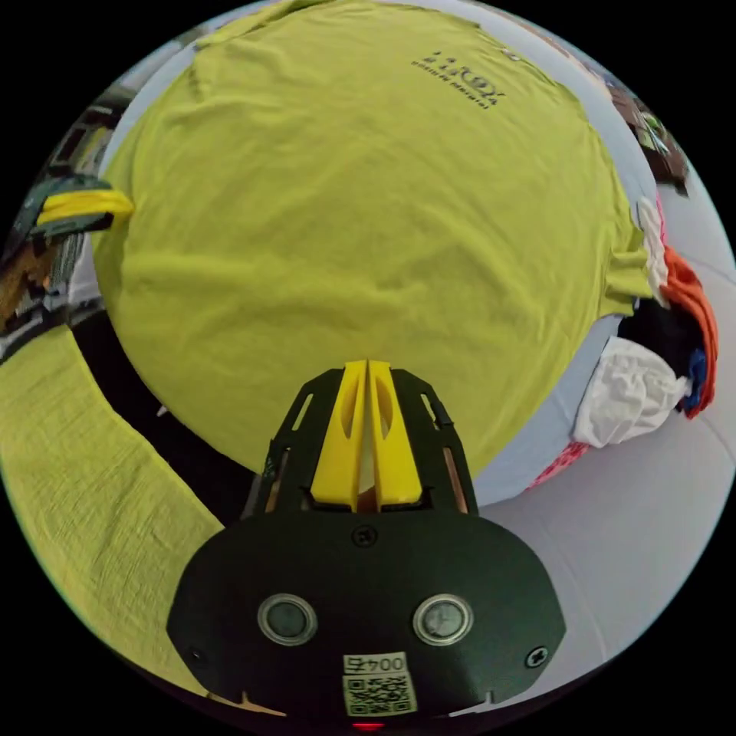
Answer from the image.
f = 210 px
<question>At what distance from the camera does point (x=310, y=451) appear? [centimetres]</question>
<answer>7.3</answer>
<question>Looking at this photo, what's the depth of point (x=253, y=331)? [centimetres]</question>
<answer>18.5</answer>
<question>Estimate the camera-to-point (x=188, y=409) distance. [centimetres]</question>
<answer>21.3</answer>
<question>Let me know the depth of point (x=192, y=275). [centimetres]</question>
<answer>14.8</answer>
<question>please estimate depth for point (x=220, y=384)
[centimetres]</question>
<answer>20.5</answer>
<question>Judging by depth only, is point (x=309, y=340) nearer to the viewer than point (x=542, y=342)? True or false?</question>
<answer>True</answer>
